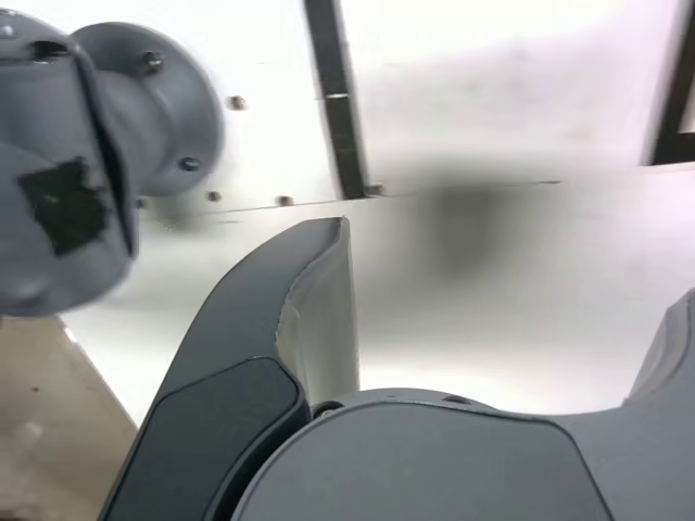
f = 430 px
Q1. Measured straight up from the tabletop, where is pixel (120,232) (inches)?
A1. 3.5

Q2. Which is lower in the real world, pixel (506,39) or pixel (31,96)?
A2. pixel (506,39)

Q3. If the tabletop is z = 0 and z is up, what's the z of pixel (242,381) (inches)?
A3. 8.5

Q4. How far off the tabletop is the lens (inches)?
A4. 10.2

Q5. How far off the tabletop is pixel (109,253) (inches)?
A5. 4.0

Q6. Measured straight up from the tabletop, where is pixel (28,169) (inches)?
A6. 4.6

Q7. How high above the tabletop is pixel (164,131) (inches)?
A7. 1.2

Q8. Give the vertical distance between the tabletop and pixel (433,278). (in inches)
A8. 0.0

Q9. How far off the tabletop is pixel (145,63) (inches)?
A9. 0.7

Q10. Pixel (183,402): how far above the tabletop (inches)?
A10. 8.6

